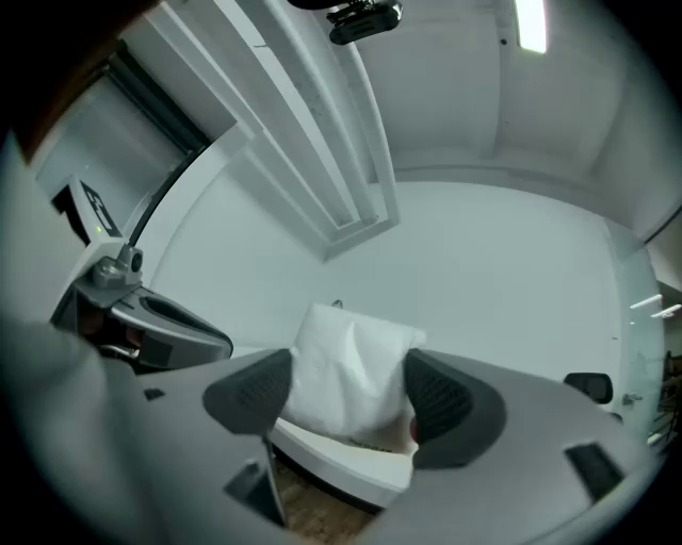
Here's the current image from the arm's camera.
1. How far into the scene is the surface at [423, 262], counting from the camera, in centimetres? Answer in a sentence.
The surface at [423, 262] sits 96.2 cm from the camera.
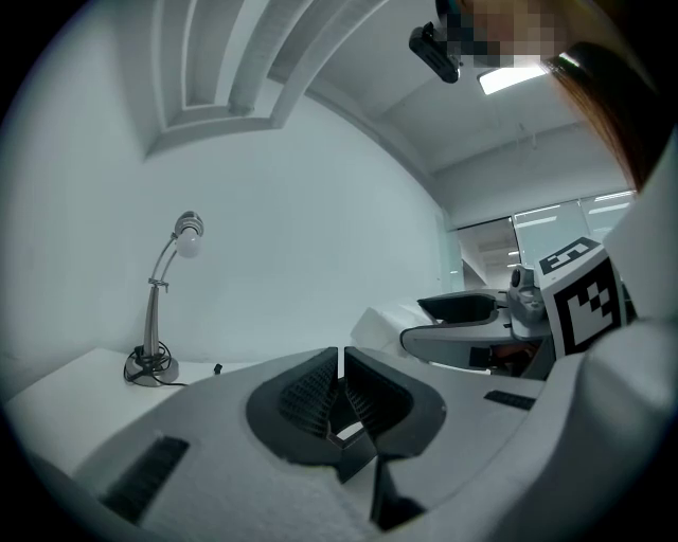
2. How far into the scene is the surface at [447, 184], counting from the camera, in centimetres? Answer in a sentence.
The surface at [447, 184] sits 233.3 cm from the camera.
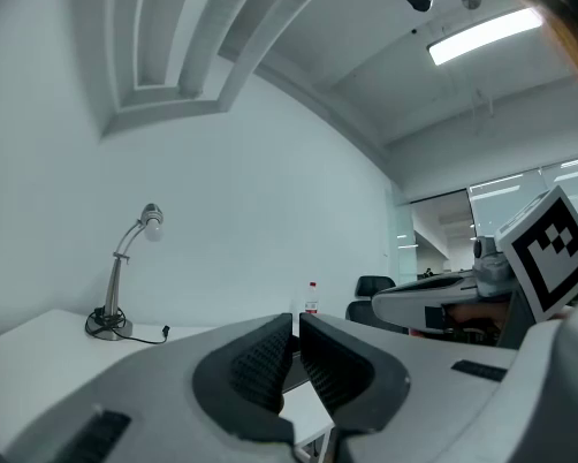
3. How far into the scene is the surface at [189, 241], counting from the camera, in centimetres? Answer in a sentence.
The surface at [189, 241] sits 67.7 cm from the camera.
